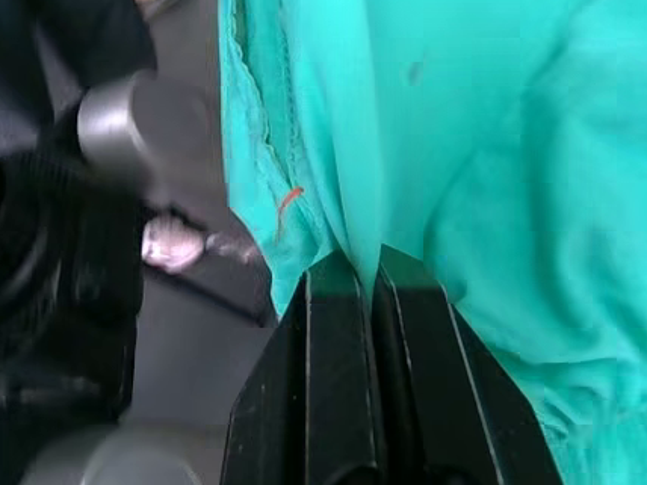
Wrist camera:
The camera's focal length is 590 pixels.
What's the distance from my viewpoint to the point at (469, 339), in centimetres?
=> 7.3 cm
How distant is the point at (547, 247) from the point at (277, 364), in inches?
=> 2.9 in
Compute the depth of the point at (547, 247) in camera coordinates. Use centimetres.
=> 11.9 cm
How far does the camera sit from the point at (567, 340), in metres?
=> 0.110 m
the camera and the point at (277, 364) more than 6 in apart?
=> Nope
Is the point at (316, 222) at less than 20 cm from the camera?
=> Yep
